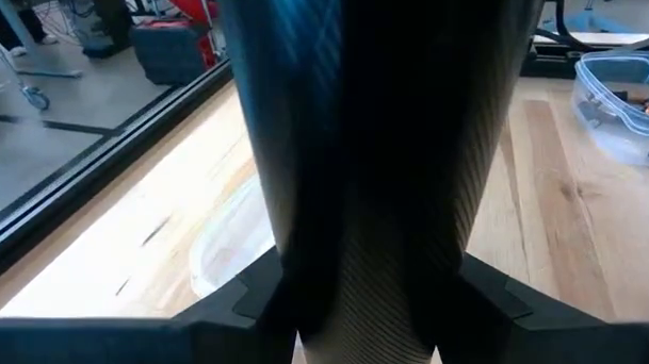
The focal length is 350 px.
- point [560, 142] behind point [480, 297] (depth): 0.30 metres
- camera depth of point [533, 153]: 0.35 metres
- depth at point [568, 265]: 0.24 metres
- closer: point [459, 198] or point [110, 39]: point [459, 198]
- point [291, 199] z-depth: 0.06 metres
